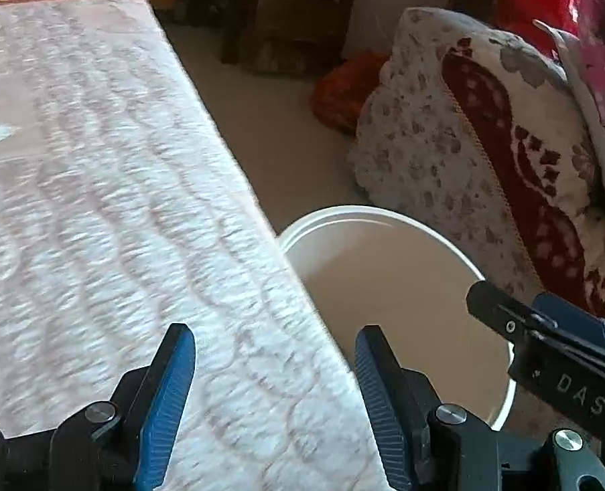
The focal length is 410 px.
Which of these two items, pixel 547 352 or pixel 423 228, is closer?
pixel 547 352

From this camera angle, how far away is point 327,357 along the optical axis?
20.5 centimetres

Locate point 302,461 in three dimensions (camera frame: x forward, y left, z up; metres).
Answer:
(0.164, -0.001, -0.095)

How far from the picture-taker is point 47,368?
151 mm

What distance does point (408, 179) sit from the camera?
834 mm

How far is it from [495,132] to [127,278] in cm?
60.2

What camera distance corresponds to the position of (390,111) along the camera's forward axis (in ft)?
2.771

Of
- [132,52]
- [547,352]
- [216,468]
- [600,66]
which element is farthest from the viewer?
[600,66]

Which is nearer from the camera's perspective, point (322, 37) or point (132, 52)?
point (132, 52)

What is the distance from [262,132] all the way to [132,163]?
0.887 m

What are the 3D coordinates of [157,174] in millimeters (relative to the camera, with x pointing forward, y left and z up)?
(249, 92, 45)

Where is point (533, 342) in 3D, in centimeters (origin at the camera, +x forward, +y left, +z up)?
(13.3, -8.6, -3.6)

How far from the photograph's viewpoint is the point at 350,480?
0.535 feet

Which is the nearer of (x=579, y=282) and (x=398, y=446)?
(x=398, y=446)

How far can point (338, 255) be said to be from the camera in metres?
0.451

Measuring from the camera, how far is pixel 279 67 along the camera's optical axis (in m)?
1.306

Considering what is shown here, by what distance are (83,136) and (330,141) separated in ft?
3.143

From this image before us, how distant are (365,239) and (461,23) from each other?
1.709 feet

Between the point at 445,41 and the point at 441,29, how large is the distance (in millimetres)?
32

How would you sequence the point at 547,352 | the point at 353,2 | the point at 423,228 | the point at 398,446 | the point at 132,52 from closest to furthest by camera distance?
the point at 398,446 < the point at 547,352 < the point at 132,52 < the point at 423,228 < the point at 353,2

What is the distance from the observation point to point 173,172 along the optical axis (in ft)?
0.835

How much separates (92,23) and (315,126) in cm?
87.2

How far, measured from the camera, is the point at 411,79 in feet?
2.507
